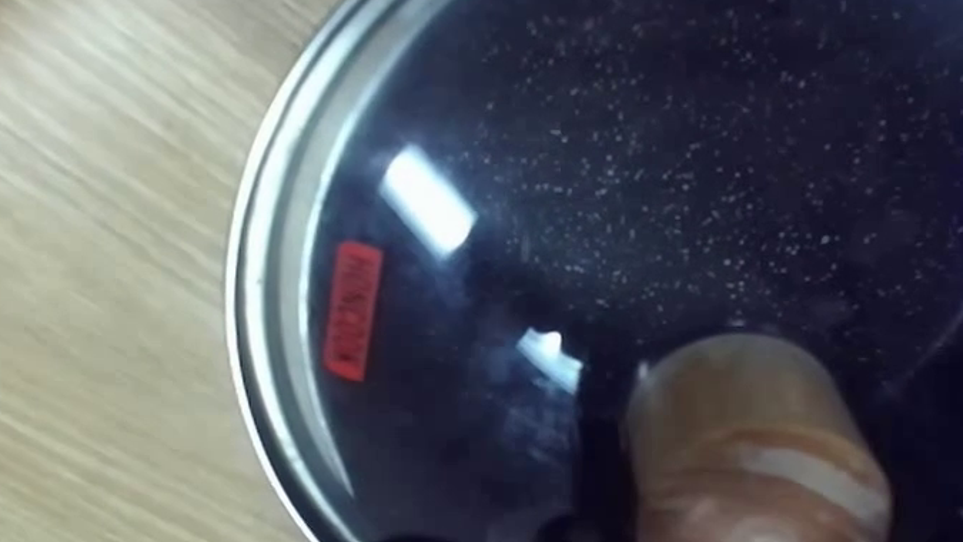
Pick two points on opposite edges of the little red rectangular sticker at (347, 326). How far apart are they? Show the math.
Physical size: about 2.4 cm
Endpoints: (340, 377), (361, 243)
Size in pixels = sqrt((361 - 340)^2 + (377 - 243)^2) = 136 px
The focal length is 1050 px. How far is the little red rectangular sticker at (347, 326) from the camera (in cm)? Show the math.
Depth = focal length * physical size / size in pixels = 1050 * 2.4 / 136 = 18.5 cm
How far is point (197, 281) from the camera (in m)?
0.280
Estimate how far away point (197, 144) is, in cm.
26.1
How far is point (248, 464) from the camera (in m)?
0.309
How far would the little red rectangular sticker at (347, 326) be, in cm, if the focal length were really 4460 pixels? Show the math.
Depth = focal length * physical size / size in pixels = 4460 * 2.4 / 136 = 78.7 cm
